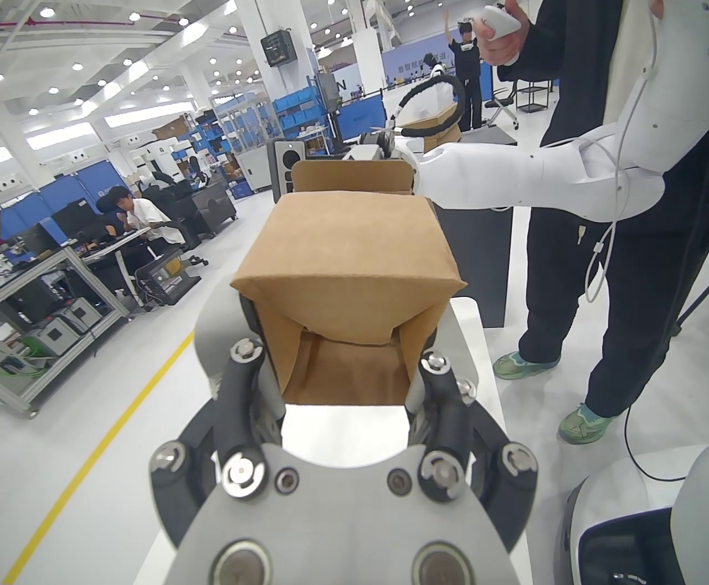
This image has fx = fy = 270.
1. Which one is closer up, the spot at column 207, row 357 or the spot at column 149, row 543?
The spot at column 207, row 357.
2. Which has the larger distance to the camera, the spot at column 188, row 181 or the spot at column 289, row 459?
The spot at column 188, row 181.
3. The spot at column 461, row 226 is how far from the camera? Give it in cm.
~106.0 centimetres.
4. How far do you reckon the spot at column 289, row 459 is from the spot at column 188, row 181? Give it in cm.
~479.2 centimetres.
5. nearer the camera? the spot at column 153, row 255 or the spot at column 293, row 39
The spot at column 153, row 255.
